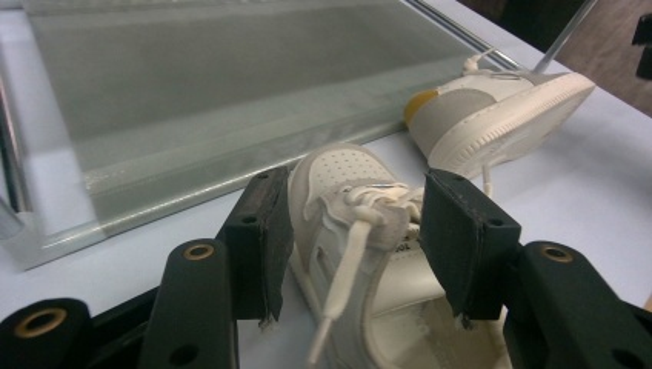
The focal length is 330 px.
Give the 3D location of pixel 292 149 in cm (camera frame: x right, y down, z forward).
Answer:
(-2.3, -2.5, 23.6)

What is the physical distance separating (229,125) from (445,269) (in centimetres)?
19.4

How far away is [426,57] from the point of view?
1.233 ft

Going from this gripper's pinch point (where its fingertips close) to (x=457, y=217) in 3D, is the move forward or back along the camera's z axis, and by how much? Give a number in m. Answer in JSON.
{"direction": "back", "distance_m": 0.030}

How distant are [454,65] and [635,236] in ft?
0.760

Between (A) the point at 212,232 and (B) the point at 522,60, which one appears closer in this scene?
(A) the point at 212,232

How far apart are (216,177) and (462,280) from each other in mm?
164

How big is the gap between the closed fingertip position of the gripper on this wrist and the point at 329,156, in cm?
8.3

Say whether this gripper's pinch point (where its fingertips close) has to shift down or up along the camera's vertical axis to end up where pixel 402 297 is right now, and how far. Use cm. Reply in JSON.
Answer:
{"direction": "down", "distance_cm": 3.8}

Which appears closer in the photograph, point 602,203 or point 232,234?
point 232,234

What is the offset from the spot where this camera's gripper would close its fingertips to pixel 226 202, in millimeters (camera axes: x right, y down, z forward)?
(-70, 3, 89)

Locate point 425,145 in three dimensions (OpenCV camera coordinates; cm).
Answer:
(7.0, -2.8, 23.7)

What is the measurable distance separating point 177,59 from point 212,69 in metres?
0.032

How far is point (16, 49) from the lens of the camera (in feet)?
0.815

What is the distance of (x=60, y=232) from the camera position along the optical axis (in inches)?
6.51

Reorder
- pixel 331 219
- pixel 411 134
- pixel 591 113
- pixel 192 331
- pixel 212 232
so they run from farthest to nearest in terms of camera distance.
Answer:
pixel 591 113
pixel 411 134
pixel 212 232
pixel 331 219
pixel 192 331

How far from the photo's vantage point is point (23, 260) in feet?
0.501

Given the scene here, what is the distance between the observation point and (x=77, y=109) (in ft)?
0.728

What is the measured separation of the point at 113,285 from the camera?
0.159 meters

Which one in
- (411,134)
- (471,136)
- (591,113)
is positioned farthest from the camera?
(591,113)

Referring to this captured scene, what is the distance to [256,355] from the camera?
151 mm

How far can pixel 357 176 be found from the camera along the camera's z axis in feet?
0.587

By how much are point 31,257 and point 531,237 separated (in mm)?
292

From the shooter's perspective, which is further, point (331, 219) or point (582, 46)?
point (582, 46)

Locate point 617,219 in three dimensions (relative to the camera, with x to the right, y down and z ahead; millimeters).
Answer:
(233, 27, 265)

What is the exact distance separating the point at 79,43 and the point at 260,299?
30.0 centimetres

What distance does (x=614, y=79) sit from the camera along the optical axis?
1.025 metres
